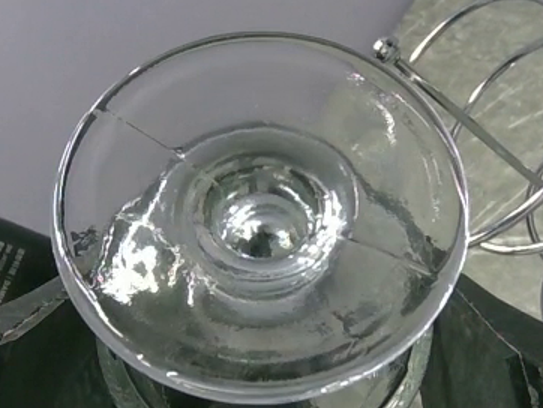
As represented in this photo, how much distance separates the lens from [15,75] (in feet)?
2.507

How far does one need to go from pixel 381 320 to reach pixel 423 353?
0.115 feet

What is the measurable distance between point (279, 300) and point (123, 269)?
0.085ft

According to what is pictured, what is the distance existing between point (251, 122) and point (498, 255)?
0.490 meters

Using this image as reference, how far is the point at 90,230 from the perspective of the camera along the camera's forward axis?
9.8cm

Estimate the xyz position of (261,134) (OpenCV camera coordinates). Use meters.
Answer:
(-0.002, -0.013, 0.106)

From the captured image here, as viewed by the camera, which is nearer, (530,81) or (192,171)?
(192,171)

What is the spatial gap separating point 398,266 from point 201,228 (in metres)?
0.033

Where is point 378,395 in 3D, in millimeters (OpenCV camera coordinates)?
(20, 35, 110)

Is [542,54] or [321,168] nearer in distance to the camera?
[321,168]

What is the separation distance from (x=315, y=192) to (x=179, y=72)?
3.3cm

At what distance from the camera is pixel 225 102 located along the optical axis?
0.107 meters

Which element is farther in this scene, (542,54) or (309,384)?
(542,54)

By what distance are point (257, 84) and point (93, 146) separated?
0.102ft

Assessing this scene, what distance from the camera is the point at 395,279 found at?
9.5 cm

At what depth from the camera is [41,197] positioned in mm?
846

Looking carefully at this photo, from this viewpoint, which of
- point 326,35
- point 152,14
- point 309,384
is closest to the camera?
point 309,384

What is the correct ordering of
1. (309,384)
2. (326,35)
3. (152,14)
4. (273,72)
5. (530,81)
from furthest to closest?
(326,35), (152,14), (530,81), (273,72), (309,384)

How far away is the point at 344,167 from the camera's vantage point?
10.4 cm

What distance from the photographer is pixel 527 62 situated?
616 millimetres

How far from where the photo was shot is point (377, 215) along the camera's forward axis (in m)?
0.100

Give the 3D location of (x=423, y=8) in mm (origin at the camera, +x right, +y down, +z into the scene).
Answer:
(214, -276, 813)

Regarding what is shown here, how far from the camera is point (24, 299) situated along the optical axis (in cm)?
10.4
